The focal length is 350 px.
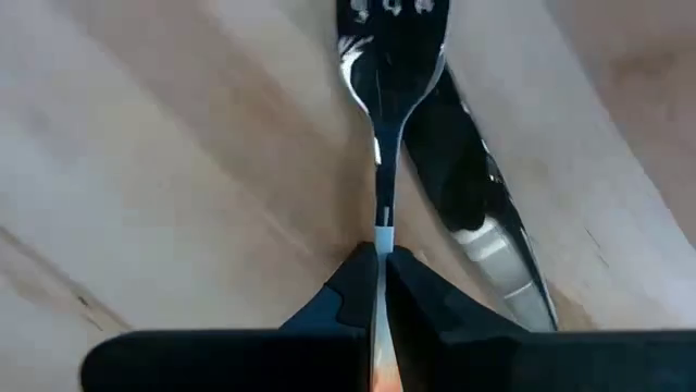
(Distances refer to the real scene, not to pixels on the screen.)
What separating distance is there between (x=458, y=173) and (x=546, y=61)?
3.1cm

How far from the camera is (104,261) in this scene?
11.2cm

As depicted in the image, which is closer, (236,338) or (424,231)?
(236,338)

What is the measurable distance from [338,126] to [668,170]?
0.081 metres

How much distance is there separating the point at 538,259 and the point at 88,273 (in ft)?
0.461

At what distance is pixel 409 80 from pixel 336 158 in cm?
2.6

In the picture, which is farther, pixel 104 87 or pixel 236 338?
pixel 104 87

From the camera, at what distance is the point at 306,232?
101mm

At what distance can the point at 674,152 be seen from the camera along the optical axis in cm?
8.2

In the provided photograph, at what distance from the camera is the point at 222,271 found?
110 mm

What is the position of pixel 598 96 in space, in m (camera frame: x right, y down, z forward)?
(0.056, -0.023, 0.078)

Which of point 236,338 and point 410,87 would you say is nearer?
point 236,338

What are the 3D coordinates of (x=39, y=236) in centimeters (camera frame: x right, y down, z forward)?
(-9.7, 1.2, 10.9)

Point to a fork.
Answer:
[387, 65]

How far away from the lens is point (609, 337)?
36 millimetres

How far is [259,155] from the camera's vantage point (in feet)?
0.300

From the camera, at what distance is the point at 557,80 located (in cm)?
7.7

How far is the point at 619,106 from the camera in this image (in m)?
0.079
